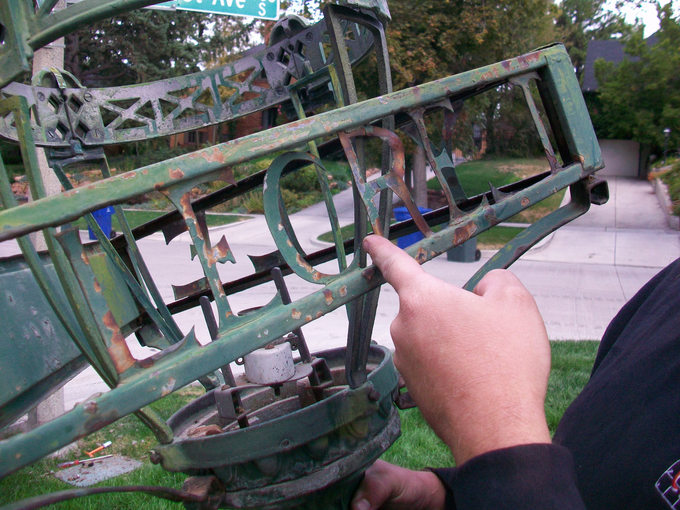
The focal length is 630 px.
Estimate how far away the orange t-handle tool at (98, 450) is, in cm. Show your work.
Edges: (87, 454), (112, 443)
True size across the line of sight ≈ 16.7 cm
Size in the image = √((112 − 87)² + (454 − 443)²) = 27 px
Distance from the camera = focal length × true size / size in the image = 630 × 16.7 / 27 = 389.7 cm
